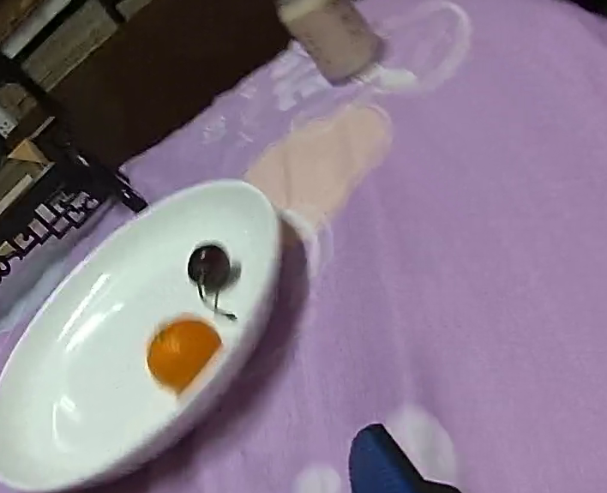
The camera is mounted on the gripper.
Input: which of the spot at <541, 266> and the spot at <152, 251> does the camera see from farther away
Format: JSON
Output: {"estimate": "spot at <152, 251>"}
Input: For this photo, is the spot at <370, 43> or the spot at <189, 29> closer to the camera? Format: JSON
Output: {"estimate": "spot at <370, 43>"}
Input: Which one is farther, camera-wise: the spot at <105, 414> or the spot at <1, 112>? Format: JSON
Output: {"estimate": "spot at <1, 112>"}
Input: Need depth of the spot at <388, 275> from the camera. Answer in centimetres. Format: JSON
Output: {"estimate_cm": 25.7}
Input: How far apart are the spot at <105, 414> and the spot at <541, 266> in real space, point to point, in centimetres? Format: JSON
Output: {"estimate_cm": 26.2}
